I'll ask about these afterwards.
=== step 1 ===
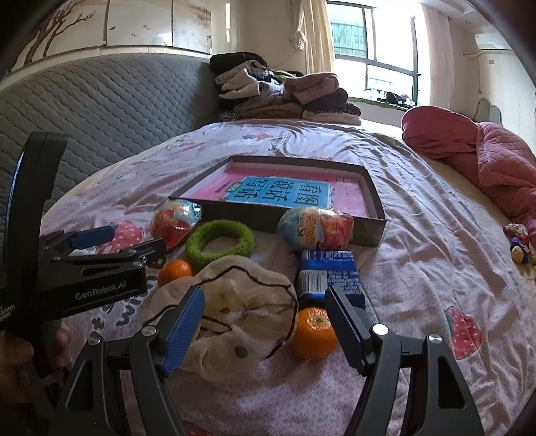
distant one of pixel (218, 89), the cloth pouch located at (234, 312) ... pixel (218, 89)
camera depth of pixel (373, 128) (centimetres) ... 96.4
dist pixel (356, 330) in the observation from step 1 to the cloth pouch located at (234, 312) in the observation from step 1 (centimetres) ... 8.3
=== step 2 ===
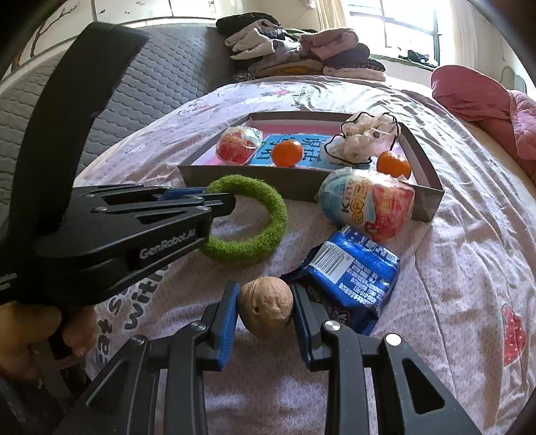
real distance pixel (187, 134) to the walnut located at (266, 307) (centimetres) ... 45.9
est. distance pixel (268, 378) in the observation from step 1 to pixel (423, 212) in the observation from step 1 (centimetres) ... 32.1
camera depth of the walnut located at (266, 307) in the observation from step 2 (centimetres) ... 9.5
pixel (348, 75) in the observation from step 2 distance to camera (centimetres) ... 82.8
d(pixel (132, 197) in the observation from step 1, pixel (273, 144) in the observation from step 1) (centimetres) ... 43.6
